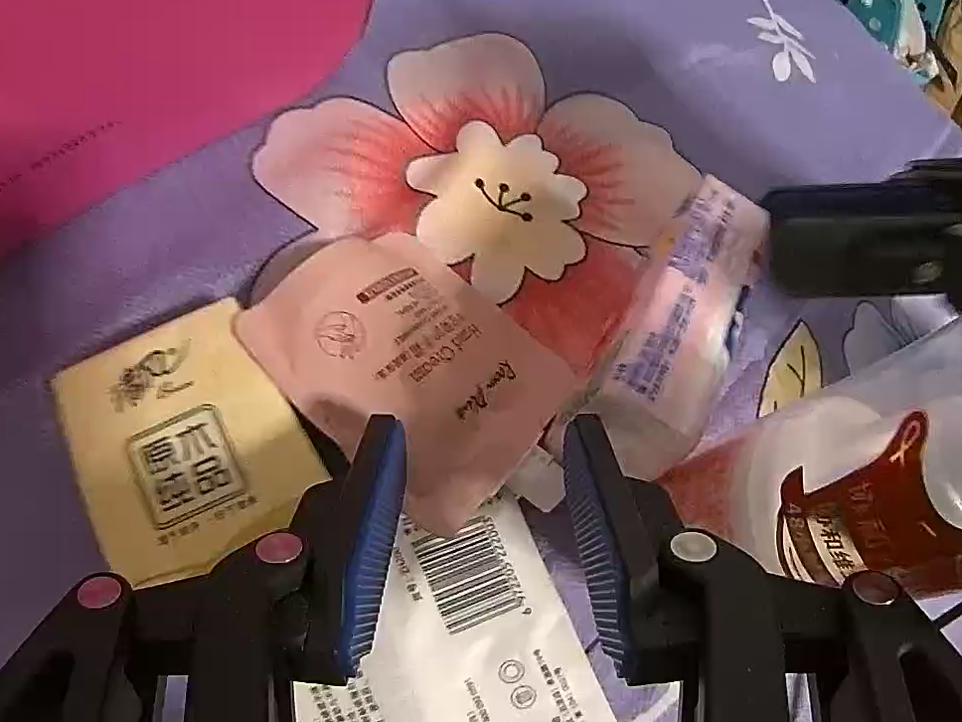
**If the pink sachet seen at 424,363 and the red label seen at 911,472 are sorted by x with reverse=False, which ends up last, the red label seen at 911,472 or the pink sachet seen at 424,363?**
the red label

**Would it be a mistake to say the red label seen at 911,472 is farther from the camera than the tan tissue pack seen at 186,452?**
yes

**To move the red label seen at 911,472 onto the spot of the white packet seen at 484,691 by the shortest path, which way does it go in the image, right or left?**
left

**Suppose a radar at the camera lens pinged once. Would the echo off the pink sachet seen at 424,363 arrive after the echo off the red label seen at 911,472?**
yes

